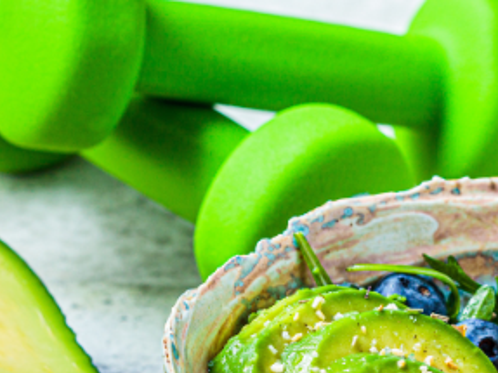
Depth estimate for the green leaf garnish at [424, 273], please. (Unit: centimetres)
Around 40.2 centimetres.

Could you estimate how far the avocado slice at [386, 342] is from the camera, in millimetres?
Roughly 372 millimetres.

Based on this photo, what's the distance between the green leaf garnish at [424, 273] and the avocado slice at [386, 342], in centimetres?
They're about 3.6 centimetres apart.

